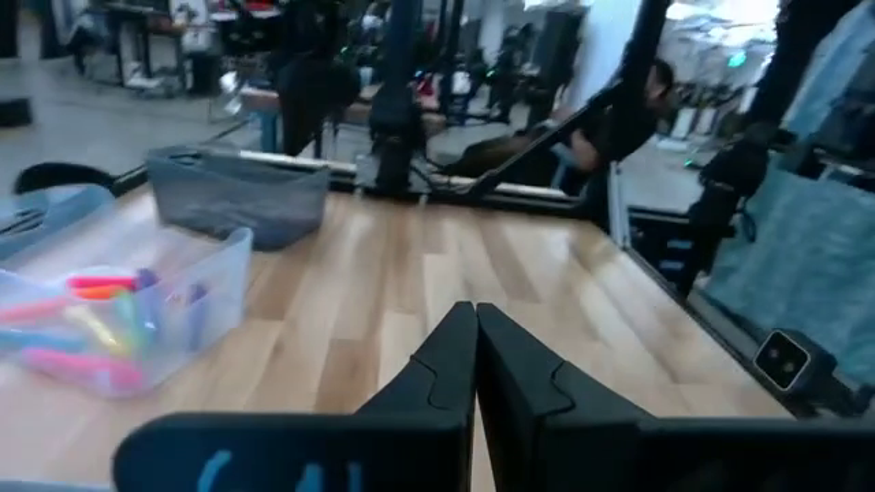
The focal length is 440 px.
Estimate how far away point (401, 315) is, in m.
0.440
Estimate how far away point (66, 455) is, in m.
0.255
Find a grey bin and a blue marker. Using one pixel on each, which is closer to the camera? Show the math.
Grey bin: pixel (223, 193), depth ≈ 49.5 cm
Blue marker: pixel (69, 343), depth ≈ 28.4 cm
Depths: 28.4 < 49.5
Closer to the camera: blue marker
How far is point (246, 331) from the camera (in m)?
0.380
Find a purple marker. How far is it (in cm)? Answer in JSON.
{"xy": [198, 291], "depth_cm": 32.0}
